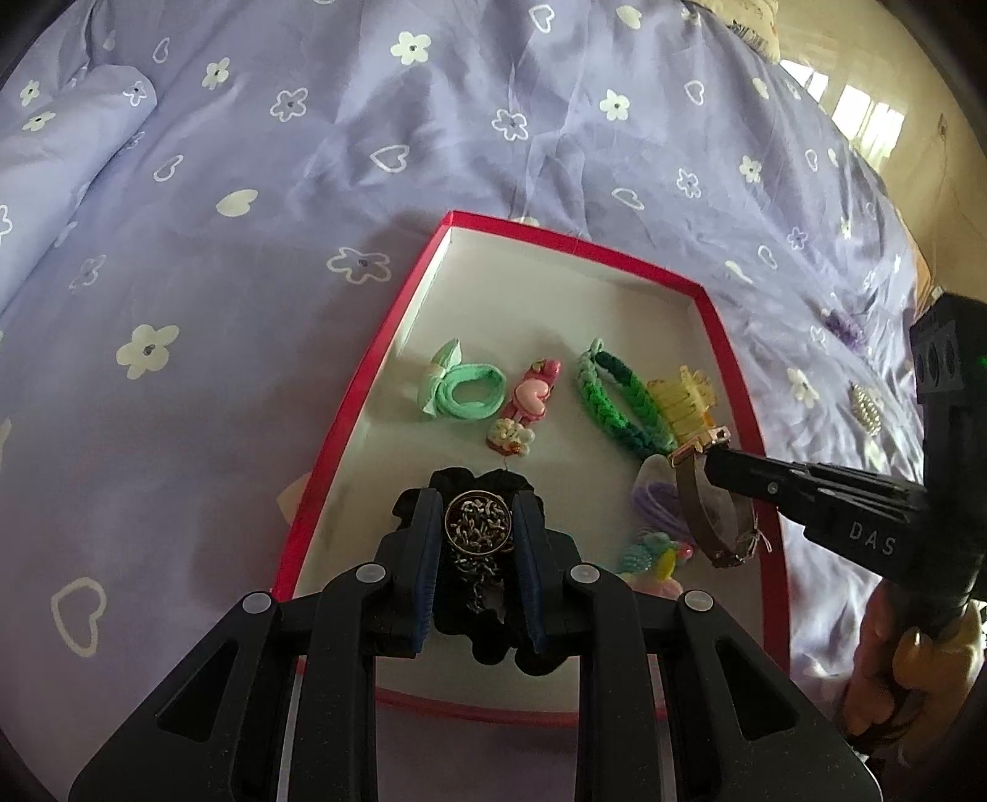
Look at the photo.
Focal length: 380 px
Would you mind estimating how wide the pink clip seen at (509,435) is?
A: 0.7 in
B: 1.3 in
-> A: 0.7 in
Which is further off, the round metal pendant seen at (478,516) or the pink clip seen at (509,435)?
A: the round metal pendant
B: the pink clip
-> B: the pink clip
In the actual world, the round metal pendant seen at (478,516) is how far from the red-rimmed white box seen at (522,293)?
A: 12.4 in
B: 42.8 in
C: 23.0 in
D: 6.7 in
-> D: 6.7 in
Depth reading at the red-rimmed white box seen at (522,293)?
A: 9.7 in
B: 5.6 in
-> A: 9.7 in
